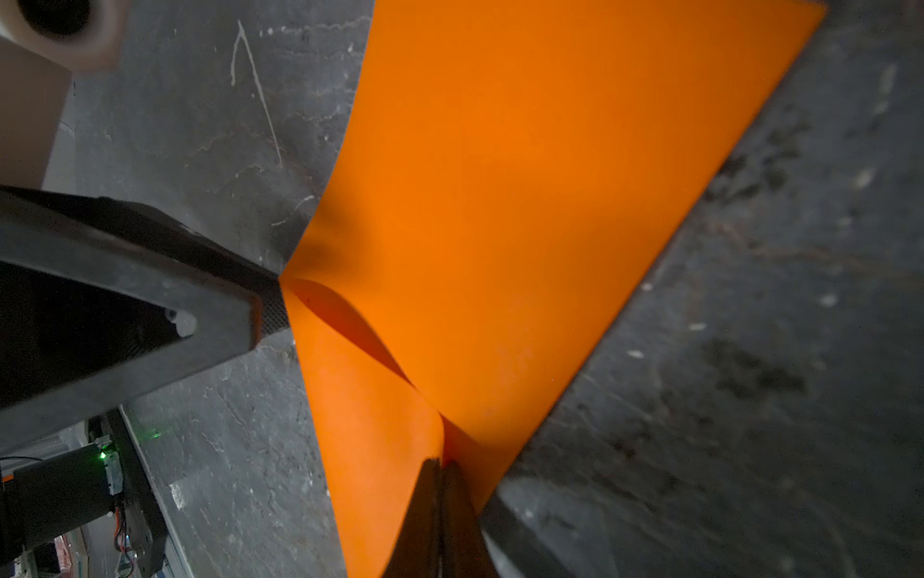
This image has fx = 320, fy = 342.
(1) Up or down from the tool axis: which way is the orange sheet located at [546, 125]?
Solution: up
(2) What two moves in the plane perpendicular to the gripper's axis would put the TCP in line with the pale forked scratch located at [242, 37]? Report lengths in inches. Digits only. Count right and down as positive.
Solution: [-3.4, -4.6]
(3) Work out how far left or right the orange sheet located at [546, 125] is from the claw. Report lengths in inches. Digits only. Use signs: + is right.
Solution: +0.9
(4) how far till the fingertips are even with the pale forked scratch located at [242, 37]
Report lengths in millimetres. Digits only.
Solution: 114
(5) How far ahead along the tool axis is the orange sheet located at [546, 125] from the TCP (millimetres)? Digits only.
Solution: 16
